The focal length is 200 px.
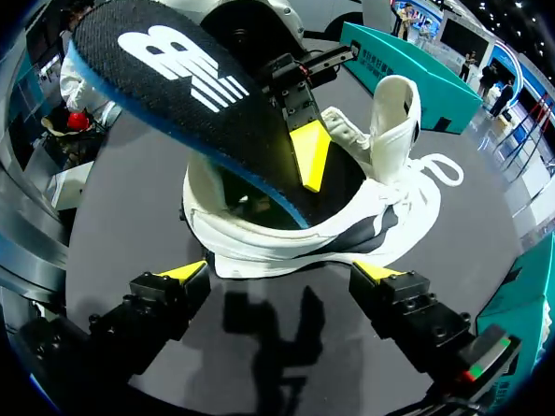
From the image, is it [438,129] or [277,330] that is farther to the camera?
[438,129]

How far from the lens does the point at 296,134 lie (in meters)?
0.113

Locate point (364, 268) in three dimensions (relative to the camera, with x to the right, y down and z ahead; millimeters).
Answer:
(50, 35, 102)

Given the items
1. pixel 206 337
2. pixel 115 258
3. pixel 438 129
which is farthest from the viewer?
pixel 438 129

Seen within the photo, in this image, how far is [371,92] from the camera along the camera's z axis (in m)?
0.381

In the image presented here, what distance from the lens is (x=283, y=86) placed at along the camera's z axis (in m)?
0.129

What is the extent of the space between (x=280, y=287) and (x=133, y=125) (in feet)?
1.297

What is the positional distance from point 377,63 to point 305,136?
414mm

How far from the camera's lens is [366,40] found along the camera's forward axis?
0.317 metres

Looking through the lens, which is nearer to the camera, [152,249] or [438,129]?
[152,249]

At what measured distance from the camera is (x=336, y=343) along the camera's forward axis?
0.531 ft

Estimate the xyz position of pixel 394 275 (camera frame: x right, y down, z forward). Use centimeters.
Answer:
(5.7, 3.4, 8.0)

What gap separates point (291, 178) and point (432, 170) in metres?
0.332

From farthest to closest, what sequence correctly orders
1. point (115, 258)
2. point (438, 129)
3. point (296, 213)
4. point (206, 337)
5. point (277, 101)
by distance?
point (438, 129) → point (115, 258) → point (206, 337) → point (277, 101) → point (296, 213)

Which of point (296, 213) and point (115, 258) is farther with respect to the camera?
point (115, 258)

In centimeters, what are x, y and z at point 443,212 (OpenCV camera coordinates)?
(26.8, 1.4, 23.7)

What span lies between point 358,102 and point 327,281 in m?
0.363

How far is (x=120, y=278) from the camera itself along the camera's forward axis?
17.4 cm

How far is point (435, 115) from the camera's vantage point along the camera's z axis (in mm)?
296

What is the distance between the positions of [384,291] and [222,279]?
0.159 m

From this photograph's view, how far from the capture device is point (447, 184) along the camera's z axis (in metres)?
0.265

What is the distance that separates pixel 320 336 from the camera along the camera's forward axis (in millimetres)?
166

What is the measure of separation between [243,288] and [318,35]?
8.297 ft
